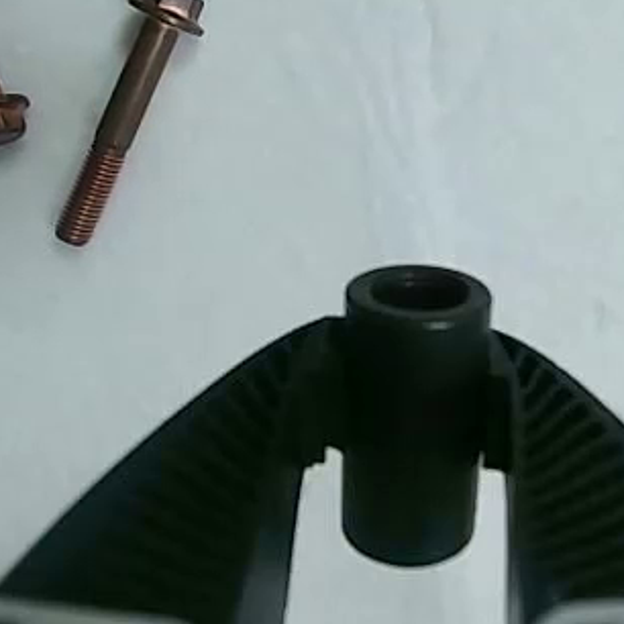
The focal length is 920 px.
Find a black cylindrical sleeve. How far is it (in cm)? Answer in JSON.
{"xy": [417, 343], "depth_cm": 12.3}
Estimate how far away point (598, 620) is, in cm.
7.9
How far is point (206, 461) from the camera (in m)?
0.102
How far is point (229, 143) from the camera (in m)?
0.249
